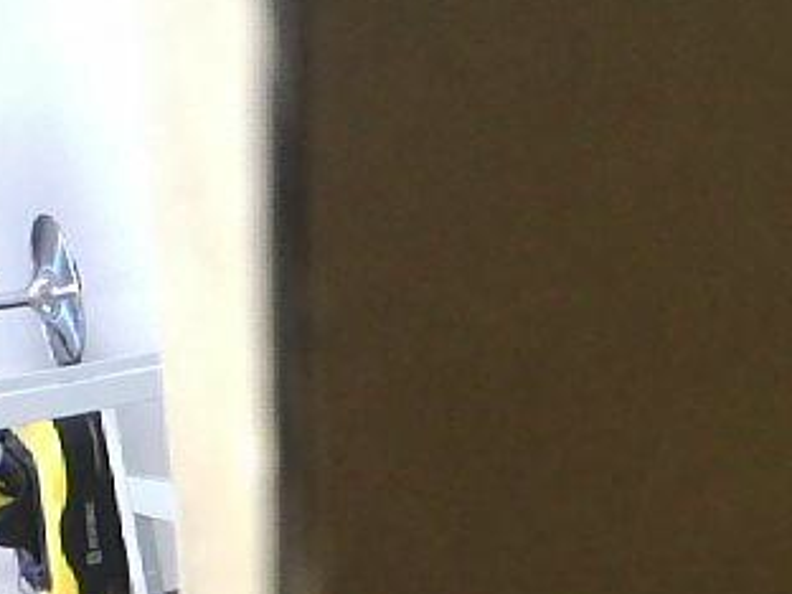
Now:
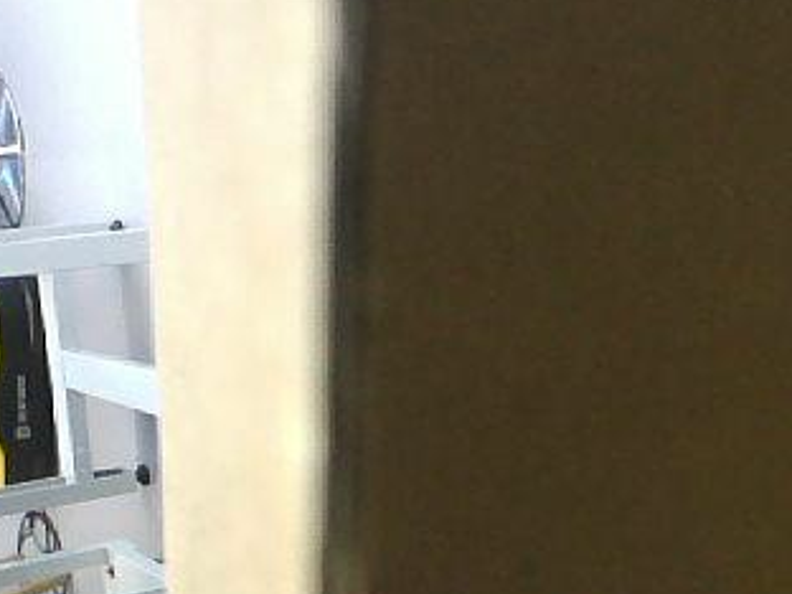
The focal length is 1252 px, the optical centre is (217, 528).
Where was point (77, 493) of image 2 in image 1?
out of view
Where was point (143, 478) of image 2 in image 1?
out of view
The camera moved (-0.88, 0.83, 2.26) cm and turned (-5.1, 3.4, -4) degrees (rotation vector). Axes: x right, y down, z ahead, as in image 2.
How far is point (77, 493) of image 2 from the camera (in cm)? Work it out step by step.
Same point in image 1: out of view, so can't triangulate
Depth ≈ 352.4 cm
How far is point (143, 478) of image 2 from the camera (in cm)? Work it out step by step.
Same point in image 1: out of view, so can't triangulate
Depth ≈ 354.3 cm
